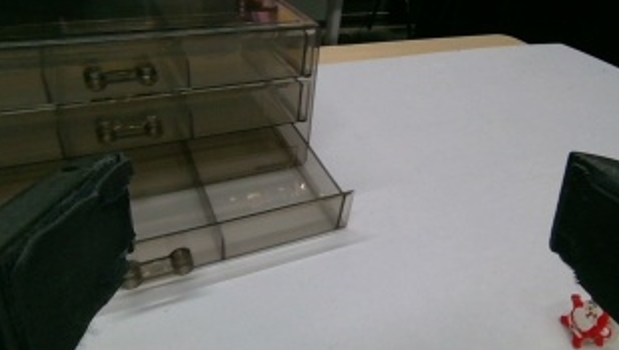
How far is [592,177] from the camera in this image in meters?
0.08

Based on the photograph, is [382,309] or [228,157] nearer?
[382,309]

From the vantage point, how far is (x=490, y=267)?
257 mm

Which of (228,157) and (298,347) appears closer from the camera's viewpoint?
(298,347)

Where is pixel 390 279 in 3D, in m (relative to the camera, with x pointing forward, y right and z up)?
(0.243, 0.045, -0.058)

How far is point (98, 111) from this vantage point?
233 millimetres

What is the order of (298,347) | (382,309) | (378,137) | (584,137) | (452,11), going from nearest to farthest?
(298,347) → (382,309) → (378,137) → (584,137) → (452,11)

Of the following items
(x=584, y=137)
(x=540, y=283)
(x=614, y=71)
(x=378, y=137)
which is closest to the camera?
(x=540, y=283)

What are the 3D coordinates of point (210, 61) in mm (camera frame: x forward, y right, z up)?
(245, -56, 65)

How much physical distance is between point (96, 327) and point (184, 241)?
0.180 feet

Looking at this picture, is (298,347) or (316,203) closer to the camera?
(298,347)

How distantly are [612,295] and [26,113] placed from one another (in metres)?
0.25

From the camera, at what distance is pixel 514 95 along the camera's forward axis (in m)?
0.45

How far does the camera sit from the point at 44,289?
6.6 centimetres

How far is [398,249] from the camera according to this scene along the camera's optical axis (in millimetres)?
262

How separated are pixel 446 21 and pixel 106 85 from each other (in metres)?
1.40

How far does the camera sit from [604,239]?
8.0 centimetres

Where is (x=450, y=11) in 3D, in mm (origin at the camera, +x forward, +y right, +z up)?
(1396, 461, 536)

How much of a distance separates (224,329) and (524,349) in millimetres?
148

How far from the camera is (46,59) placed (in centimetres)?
20.9

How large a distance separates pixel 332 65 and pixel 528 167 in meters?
0.23

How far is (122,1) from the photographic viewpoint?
330 mm

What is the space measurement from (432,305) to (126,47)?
0.21 metres
